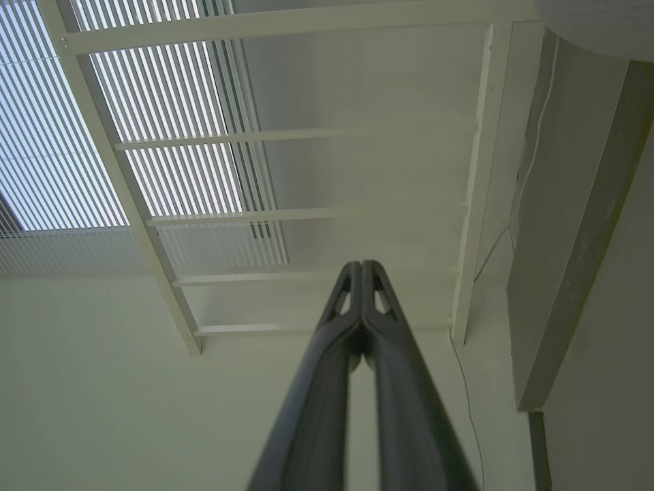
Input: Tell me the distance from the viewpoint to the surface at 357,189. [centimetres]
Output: 102.8 cm
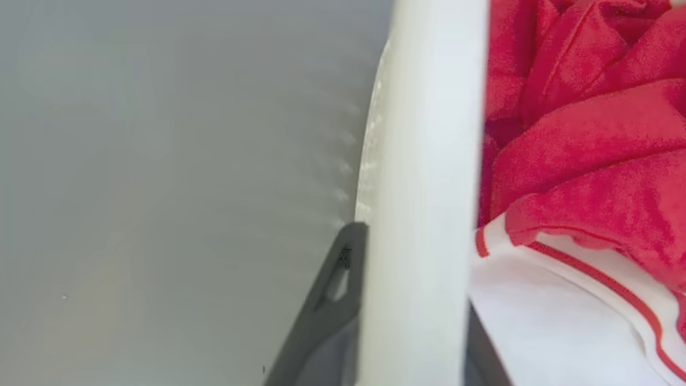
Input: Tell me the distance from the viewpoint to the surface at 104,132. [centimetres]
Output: 23.0 cm
